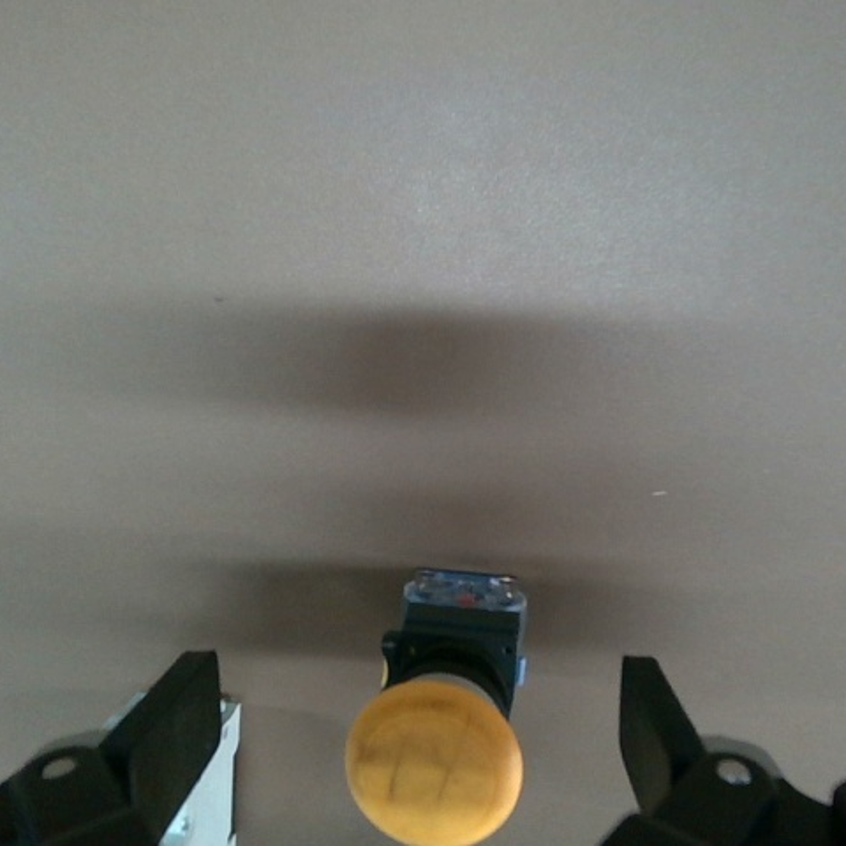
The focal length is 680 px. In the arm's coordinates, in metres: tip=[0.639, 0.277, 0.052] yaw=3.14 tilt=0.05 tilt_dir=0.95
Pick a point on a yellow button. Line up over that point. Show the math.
Yellow button: at (434, 760)
Spot straight below the gripper: (426, 673)
Offset right in the picture ≈ 0.003 m
Offset up in the picture ≈ -0.008 m
Picture right, in the arm's axes = (cos(yaw), sin(yaw)) = (cos(3.14), sin(3.14)) = (-1.000, 0.002)
Picture up, in the arm's axes = (-sin(yaw), cos(yaw)) = (-0.002, -1.000)
Move = offset right * picture right + offset up * picture up = 0.003 * (-1.000, 0.002) + (-0.008) * (-0.002, -1.000) = (-0.003, 0.008) m
New position = tip + move = (0.639, 0.277) + (-0.003, 0.008) = (0.636, 0.285) m
Distance to move = sqrt((-0.003)^2 + 0.008^2) = 0.009 m
Lined up before the move (within 0.02 m)? 0.009 < 0.02, so yes
